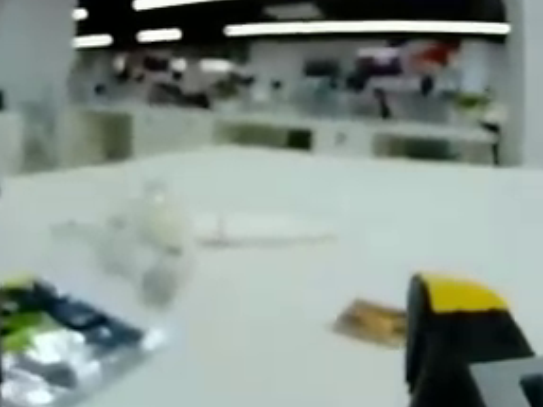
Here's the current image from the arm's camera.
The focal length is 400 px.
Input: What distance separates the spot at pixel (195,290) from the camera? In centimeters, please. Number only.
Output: 35.7
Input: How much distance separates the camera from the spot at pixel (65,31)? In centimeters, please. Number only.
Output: 409.3
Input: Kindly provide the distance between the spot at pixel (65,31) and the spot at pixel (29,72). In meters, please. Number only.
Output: 0.739
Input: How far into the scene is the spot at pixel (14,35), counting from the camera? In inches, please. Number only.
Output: 143.0
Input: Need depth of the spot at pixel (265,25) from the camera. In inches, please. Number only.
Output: 201.0
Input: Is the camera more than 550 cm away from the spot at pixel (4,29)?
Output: no
